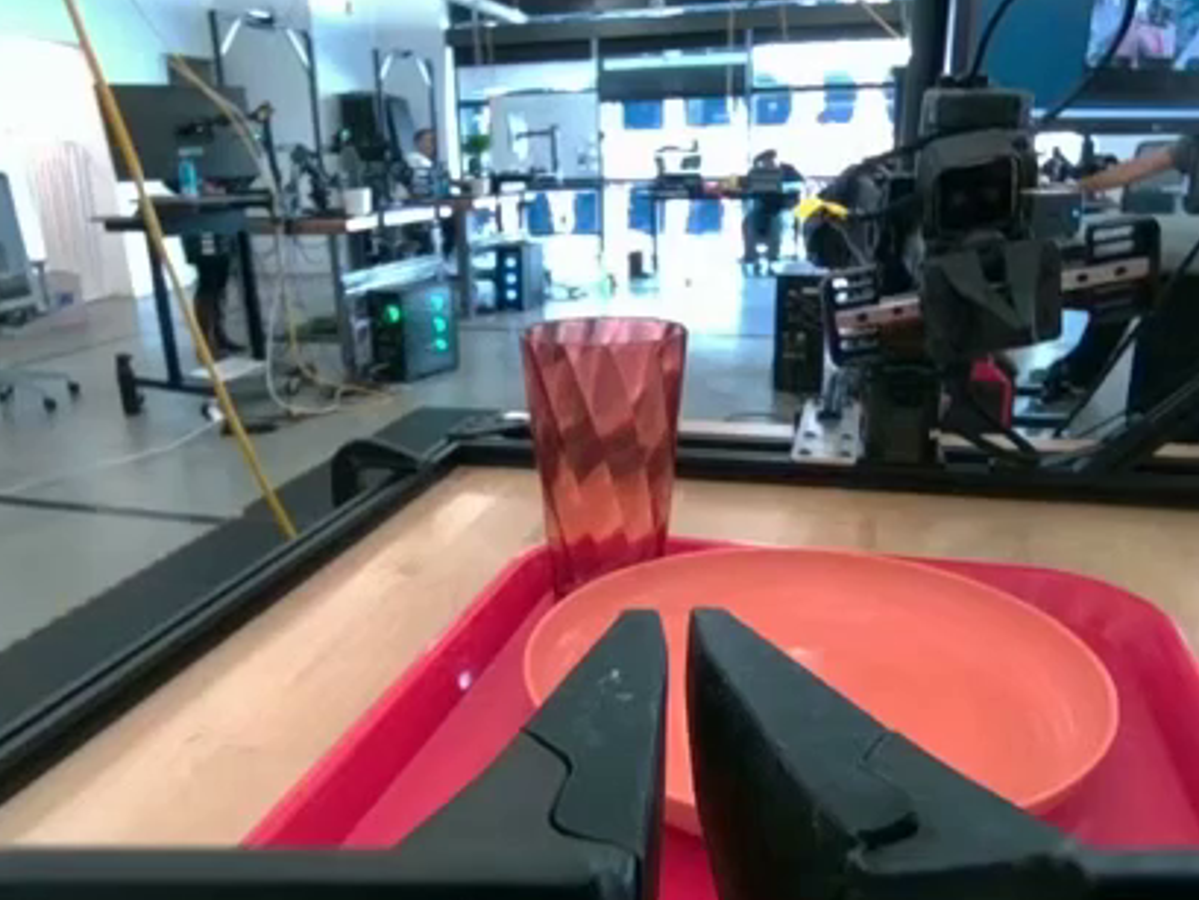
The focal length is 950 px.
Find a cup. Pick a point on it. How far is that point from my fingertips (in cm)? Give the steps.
Where the fingertips would meet: at (685, 663), depth ≈ 11.0 cm
Cup: at (605, 364), depth ≈ 48.3 cm
Ahead = object depth − fingertip depth = 48.3 − 11.0 = 37.3 cm
Right of the fingertips ≈ -0.6 cm
Down from the fingertips ≈ -8.6 cm
Total distance = √(ahead² + right² + down²) = √(37.3² + (-0.6)² + (-8.6)²) = 38.3 cm
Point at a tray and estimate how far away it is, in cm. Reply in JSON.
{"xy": [1179, 792], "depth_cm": 37.1}
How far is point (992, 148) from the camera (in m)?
0.53
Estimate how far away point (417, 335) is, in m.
4.43
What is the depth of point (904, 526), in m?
0.66
